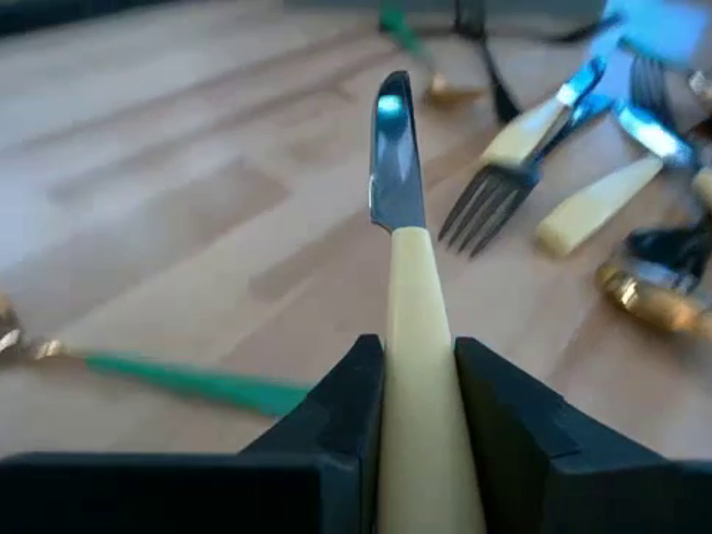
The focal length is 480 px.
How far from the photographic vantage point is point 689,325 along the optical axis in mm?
187

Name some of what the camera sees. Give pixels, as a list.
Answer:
- cream-handled knife (402, 236)

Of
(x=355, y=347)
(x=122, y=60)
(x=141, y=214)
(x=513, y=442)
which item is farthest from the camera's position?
(x=122, y=60)

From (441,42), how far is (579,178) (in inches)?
7.44

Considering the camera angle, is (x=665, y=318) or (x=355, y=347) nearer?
(x=355, y=347)

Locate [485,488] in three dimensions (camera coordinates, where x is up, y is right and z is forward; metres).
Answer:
(-0.031, 0.018, 0.067)

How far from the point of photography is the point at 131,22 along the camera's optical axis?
38.3 centimetres

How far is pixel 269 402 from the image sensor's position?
0.547 feet

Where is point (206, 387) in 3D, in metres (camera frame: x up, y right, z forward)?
(-0.043, -0.053, 0.169)

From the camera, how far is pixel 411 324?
10.1 cm

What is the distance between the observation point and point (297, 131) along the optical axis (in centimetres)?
28.5

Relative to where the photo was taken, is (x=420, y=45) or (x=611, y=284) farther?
(x=420, y=45)

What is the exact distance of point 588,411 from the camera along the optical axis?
0.17 meters

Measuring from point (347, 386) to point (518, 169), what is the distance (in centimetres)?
20.7

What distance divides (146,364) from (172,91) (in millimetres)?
207

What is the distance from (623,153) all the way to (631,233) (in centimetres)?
8.1

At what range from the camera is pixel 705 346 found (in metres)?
0.19

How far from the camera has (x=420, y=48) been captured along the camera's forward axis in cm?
37.3
